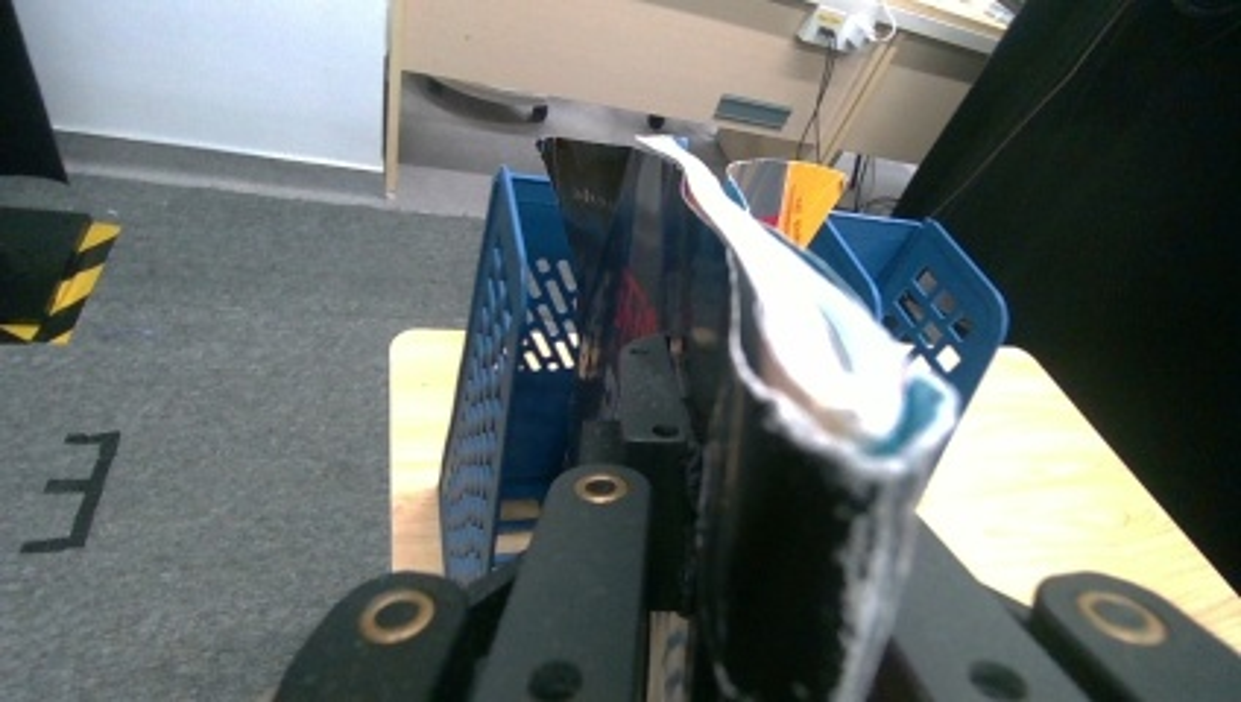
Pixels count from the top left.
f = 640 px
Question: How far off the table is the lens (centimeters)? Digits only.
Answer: 41.3

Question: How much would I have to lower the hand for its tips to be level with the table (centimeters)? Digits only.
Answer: 33.5

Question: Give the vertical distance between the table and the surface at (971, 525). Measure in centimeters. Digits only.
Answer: 0.0

